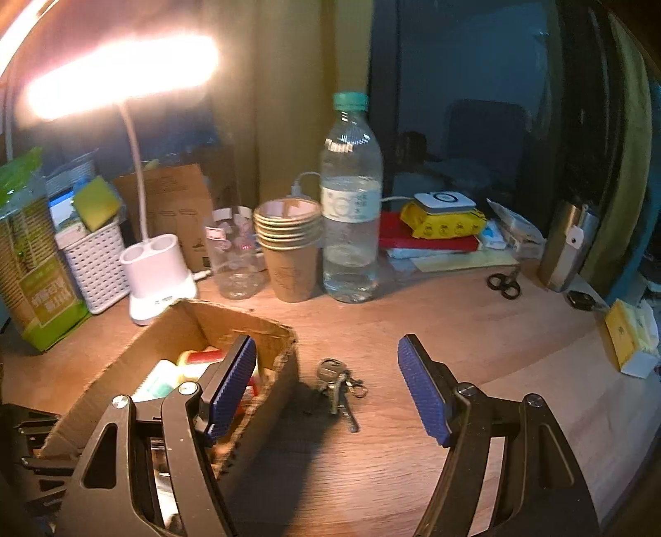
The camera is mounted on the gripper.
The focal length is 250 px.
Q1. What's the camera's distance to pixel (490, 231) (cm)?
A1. 40.8 centimeters

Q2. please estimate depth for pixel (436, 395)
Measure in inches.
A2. 2.8 inches

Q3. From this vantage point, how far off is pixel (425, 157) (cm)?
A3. 48.9 centimeters

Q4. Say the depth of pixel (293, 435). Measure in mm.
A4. 173 millimeters

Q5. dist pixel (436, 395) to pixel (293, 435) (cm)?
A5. 15.2 centimeters

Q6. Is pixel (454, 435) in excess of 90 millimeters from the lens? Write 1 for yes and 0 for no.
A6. 0

